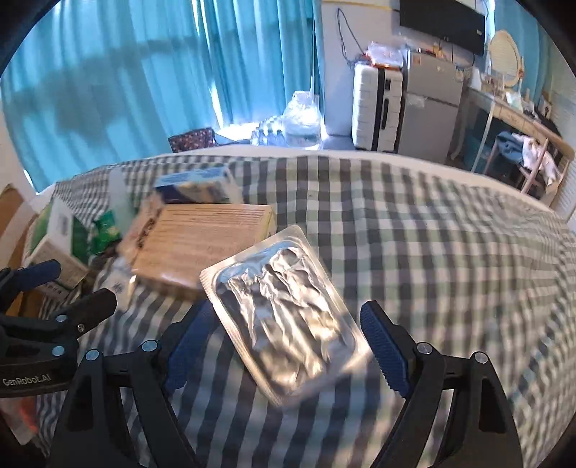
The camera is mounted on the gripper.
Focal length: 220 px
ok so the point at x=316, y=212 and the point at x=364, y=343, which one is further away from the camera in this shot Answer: the point at x=316, y=212
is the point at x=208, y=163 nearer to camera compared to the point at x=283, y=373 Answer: no
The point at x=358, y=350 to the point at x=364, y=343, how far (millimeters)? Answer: around 6 mm
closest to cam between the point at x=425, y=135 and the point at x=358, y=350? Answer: the point at x=358, y=350
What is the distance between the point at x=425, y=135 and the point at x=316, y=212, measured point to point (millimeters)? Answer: around 1426 mm
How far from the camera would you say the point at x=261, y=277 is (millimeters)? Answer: around 115 mm
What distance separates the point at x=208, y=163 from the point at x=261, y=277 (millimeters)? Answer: around 163 mm
